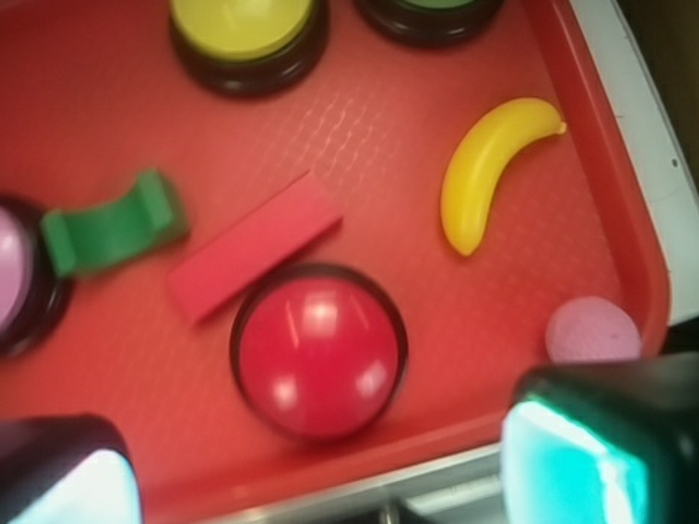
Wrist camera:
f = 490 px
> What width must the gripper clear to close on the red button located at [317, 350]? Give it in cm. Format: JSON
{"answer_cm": 8.4}
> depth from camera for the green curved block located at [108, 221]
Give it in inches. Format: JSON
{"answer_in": 9.8}
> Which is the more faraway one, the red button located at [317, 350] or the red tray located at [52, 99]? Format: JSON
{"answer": "red tray"}
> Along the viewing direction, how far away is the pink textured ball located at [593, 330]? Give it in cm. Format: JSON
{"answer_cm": 22.5}
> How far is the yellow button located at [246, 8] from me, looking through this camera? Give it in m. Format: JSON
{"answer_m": 0.240}
